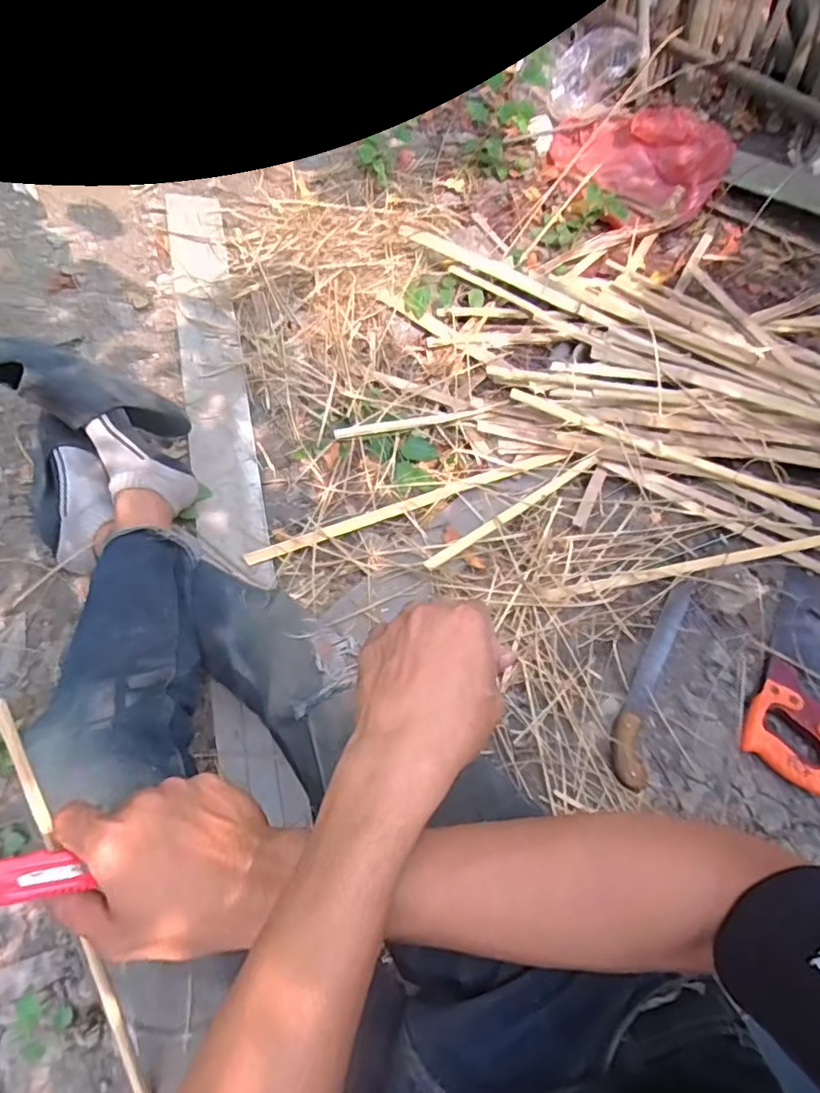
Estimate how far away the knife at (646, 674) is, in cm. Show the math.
Edges: (676, 585), (626, 788)
Real size across the view ≈ 29.8 cm
Size in the image = √((676 − 626)² + (788 − 585)²) = 209 px
Focal length ≈ 580 px
Depth = focal length × real size ÷ size in the image = 580 × 29.8 ÷ 209 = 82.7 cm
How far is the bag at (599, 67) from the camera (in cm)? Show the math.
Edges: (630, 30), (553, 116)
Real size across the view ≈ 27.0 cm
Size in the image = √((630 − 553)² + (116 − 30)²) = 115 px
Depth = focal length × real size ÷ size in the image = 580 × 27.0 ÷ 115 = 136.2 cm
